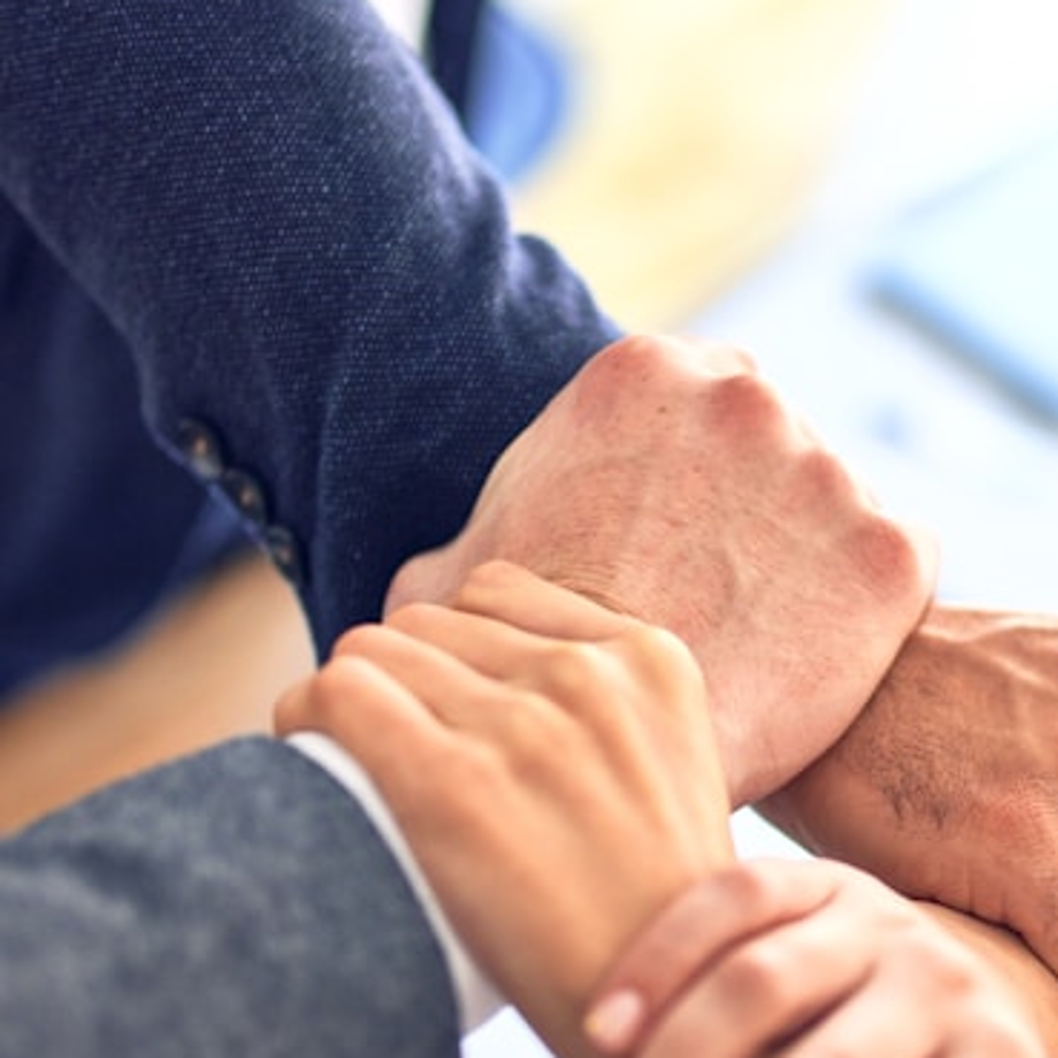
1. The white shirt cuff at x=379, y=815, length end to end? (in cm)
8.2 cm
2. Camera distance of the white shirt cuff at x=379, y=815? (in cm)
72.4 cm
